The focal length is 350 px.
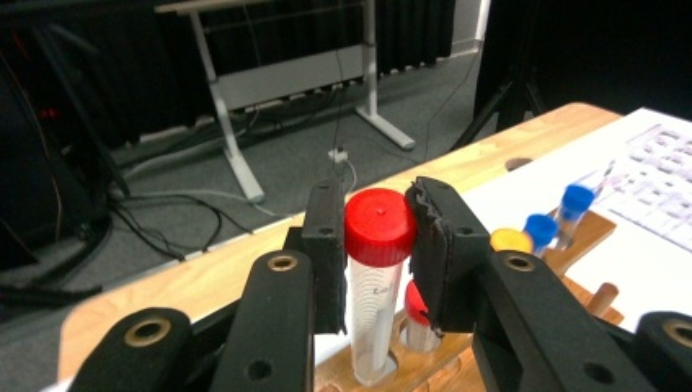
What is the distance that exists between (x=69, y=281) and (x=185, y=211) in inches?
16.92

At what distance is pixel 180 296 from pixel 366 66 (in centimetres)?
157.1

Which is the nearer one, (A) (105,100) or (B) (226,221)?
(B) (226,221)

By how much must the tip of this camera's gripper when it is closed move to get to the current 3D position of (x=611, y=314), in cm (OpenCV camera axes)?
(19.1, 8.3, 15.3)

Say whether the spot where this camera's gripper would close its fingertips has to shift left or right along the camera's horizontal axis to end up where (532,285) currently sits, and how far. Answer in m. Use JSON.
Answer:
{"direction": "right", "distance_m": 0.023}

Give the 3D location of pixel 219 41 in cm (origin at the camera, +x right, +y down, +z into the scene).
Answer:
(-59.0, -72.8, 166.2)

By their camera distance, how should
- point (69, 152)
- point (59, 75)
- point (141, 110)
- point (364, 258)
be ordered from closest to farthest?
point (364, 258)
point (59, 75)
point (69, 152)
point (141, 110)

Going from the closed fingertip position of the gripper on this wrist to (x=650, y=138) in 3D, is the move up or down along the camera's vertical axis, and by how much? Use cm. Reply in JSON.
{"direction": "up", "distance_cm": 6.5}

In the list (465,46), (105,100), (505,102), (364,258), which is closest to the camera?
(364,258)

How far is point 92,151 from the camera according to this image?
50.54 inches

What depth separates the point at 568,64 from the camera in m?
1.249

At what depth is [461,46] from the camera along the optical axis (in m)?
2.616

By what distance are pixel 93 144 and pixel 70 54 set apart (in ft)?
2.099

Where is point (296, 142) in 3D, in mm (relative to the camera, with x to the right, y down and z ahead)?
(-243, -265, 1778)

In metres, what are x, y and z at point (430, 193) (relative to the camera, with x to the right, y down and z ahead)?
(0.022, -0.001, 0.091)

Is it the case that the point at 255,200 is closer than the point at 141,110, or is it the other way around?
the point at 255,200

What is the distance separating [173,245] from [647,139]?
129.7 centimetres

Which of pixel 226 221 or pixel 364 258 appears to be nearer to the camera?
pixel 364 258

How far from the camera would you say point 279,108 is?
6.781ft

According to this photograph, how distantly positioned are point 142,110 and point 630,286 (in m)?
2.028

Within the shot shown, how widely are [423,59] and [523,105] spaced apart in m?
1.099

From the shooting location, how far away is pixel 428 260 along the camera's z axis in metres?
0.085

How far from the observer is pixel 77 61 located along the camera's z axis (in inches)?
60.76

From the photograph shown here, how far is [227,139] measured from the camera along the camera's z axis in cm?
155.8

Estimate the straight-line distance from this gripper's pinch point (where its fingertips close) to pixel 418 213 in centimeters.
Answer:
2.3

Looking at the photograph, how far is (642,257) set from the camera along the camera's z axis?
0.324 metres

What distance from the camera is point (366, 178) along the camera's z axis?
147.7cm
